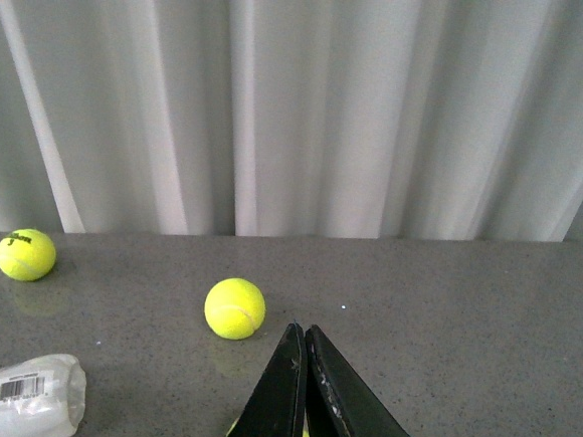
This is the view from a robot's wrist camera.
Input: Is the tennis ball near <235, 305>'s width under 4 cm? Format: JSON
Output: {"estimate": false}
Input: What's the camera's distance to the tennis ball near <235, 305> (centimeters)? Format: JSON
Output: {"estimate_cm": 42.2}
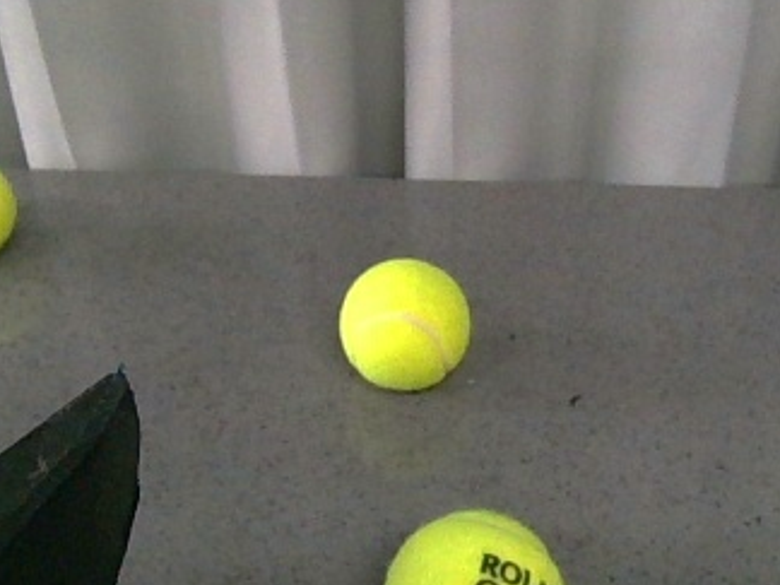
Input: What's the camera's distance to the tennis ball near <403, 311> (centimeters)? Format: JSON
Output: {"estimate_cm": 47.4}
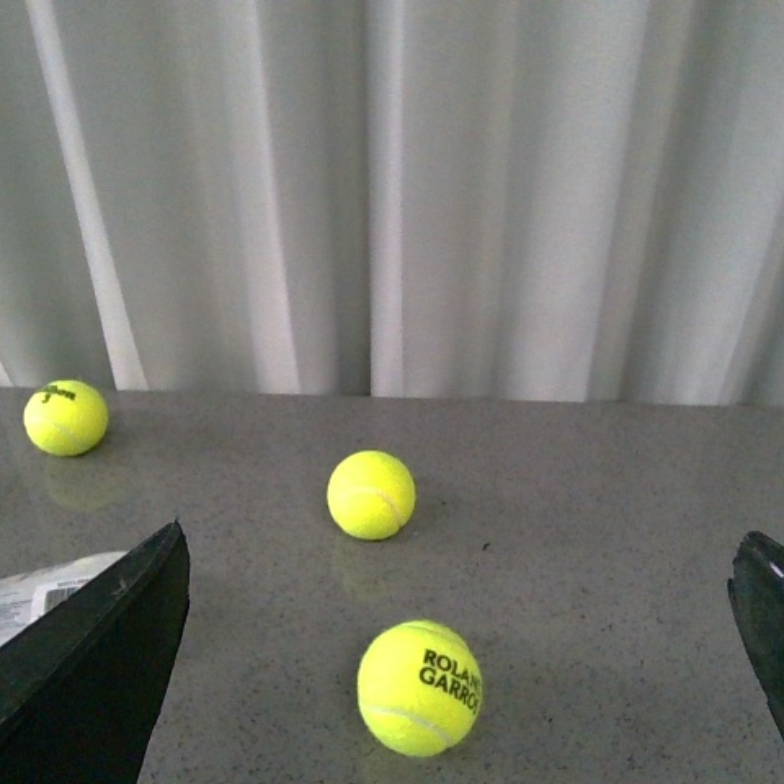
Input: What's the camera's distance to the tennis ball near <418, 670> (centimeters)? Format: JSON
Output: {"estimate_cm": 33.0}
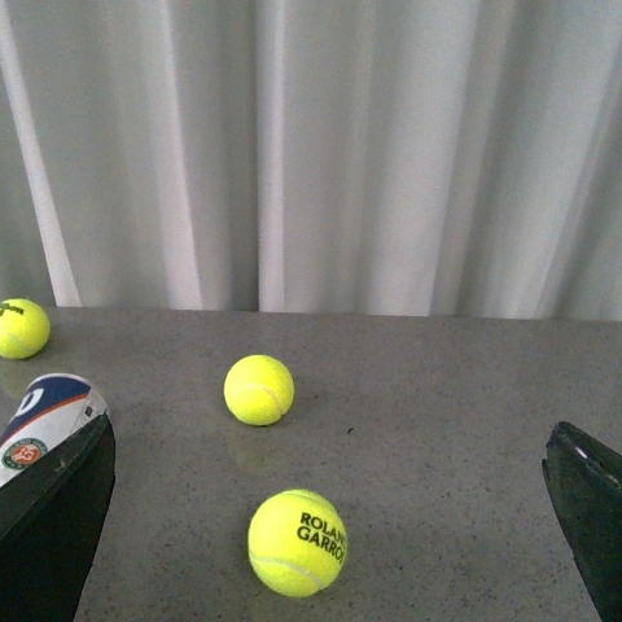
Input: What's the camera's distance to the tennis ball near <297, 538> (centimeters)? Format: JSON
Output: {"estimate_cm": 32.7}
